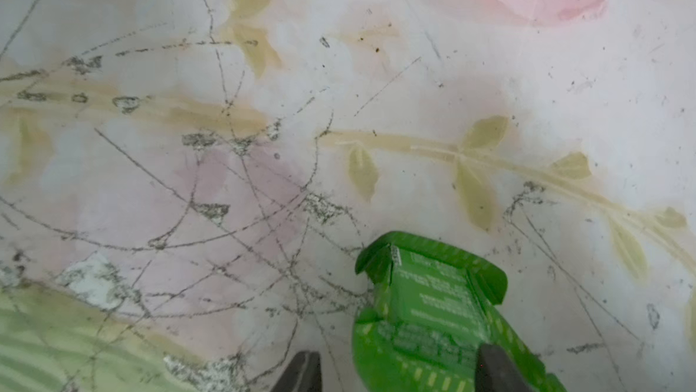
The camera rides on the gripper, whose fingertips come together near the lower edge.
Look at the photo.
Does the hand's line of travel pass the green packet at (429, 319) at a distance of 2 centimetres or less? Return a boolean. true
